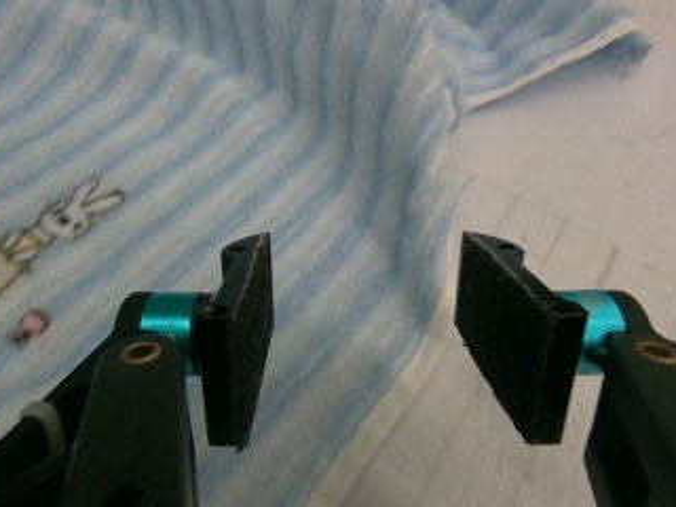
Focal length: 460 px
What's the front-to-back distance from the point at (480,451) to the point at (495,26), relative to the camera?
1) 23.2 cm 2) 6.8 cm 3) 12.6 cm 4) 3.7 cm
3
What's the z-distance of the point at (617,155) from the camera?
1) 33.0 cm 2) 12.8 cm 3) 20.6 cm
3
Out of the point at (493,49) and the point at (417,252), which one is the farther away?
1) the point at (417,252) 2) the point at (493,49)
2
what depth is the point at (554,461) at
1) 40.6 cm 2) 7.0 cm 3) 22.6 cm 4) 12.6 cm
4
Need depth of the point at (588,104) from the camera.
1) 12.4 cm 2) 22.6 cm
2
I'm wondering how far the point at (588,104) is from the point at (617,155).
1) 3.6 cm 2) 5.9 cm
1
